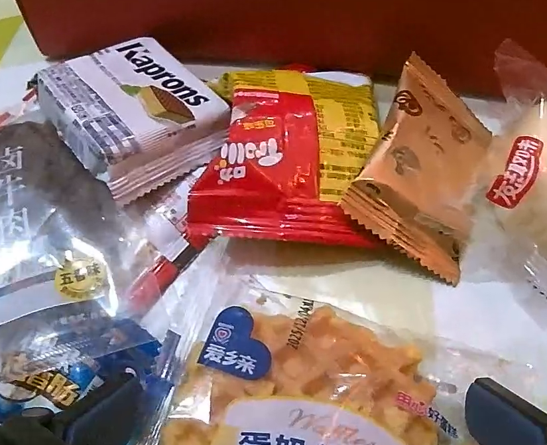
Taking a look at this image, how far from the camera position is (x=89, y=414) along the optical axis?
104 millimetres

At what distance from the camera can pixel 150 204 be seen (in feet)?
0.574

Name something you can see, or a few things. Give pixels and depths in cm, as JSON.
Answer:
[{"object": "red-yellow packet", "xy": [289, 160], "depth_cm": 16.0}, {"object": "orange biscuit pack", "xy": [415, 173], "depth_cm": 16.2}, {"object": "beef jerky bag", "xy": [24, 220], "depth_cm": 15.9}, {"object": "waffle pack", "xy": [309, 419], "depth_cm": 12.0}, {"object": "blue packet", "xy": [24, 372], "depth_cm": 14.0}]

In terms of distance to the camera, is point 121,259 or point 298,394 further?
point 121,259

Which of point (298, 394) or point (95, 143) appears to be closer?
point (298, 394)

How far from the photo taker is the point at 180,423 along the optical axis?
12.4 cm

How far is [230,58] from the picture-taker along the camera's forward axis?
22.3 centimetres

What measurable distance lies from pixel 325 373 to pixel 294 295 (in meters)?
0.041

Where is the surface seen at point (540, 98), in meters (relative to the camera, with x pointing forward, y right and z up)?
(0.160, 0.097, 0.048)

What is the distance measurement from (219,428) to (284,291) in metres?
0.057

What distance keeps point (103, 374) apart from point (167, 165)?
0.245 feet

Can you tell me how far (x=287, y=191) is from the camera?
0.518 ft

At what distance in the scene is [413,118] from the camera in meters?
0.169

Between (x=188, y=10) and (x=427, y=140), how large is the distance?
11.8 cm

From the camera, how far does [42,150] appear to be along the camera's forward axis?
17.1 centimetres

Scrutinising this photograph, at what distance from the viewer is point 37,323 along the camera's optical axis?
0.478 feet

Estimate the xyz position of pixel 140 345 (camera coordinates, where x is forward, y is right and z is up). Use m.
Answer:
(0.153, -0.043, -0.039)

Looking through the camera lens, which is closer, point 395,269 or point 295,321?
point 295,321
